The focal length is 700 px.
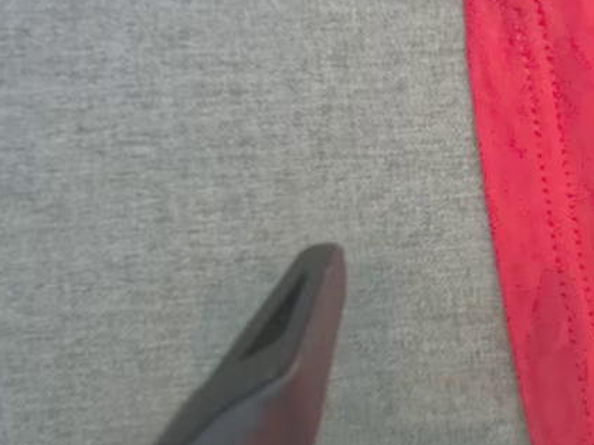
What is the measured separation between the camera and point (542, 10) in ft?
0.431

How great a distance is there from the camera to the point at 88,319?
14.1cm

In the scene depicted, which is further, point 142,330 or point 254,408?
point 142,330

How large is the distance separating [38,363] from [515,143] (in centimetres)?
9.8

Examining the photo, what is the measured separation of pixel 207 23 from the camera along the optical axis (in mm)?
141

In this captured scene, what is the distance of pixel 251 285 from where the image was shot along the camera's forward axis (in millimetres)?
137

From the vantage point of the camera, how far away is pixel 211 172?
0.139 m

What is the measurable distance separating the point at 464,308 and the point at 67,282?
0.074m

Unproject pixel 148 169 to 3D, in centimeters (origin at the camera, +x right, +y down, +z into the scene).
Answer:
(-2.7, -1.0, 14.1)

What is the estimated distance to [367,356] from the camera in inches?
5.26

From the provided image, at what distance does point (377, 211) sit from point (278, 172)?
0.020m

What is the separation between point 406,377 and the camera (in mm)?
133

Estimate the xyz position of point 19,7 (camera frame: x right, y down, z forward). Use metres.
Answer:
(-0.051, -0.041, 0.146)

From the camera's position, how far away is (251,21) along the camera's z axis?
0.140 m

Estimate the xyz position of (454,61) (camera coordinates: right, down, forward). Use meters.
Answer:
(0.031, -0.032, 0.135)

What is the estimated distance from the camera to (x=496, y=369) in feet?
0.429

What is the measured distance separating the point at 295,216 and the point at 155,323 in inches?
1.29

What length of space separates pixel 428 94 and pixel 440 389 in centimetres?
5.8

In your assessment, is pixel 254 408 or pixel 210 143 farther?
pixel 210 143

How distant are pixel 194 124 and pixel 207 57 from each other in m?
0.013
